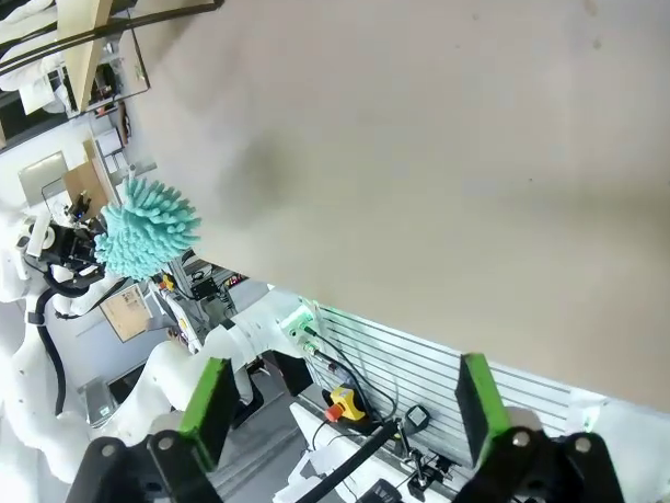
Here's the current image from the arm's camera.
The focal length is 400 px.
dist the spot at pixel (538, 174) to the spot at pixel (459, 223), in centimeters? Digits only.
8.6
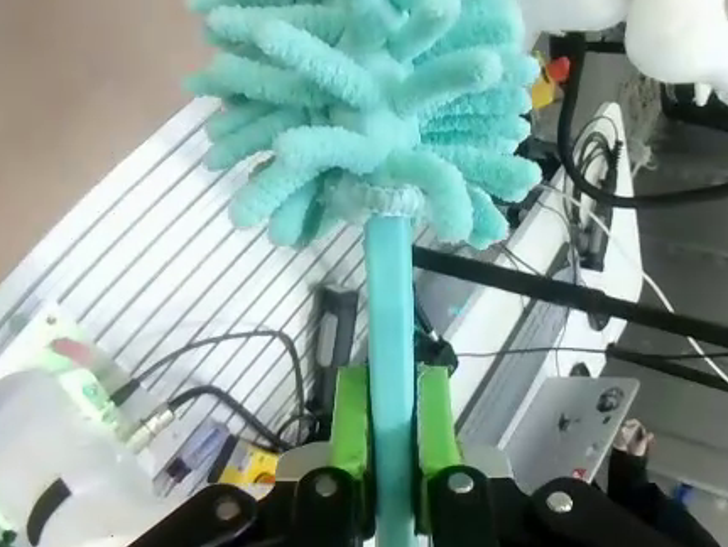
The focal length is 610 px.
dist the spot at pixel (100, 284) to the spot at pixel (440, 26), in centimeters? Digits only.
55.5
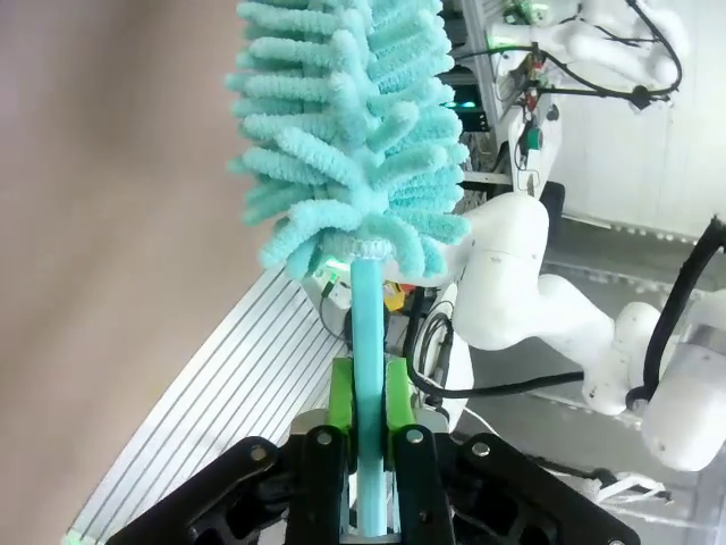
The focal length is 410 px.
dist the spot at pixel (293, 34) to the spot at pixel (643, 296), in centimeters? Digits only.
340.9
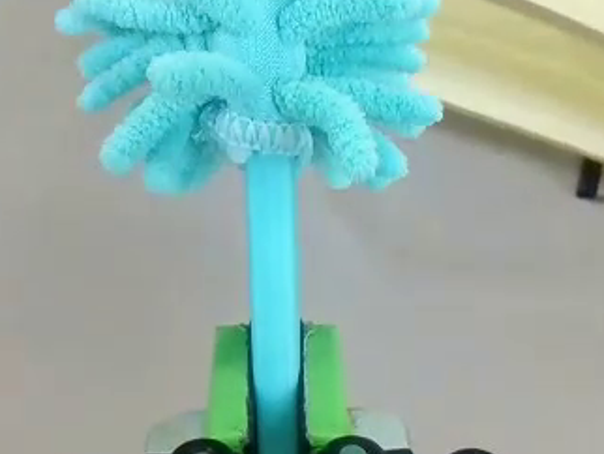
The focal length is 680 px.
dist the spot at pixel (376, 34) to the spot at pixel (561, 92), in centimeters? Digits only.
37.4
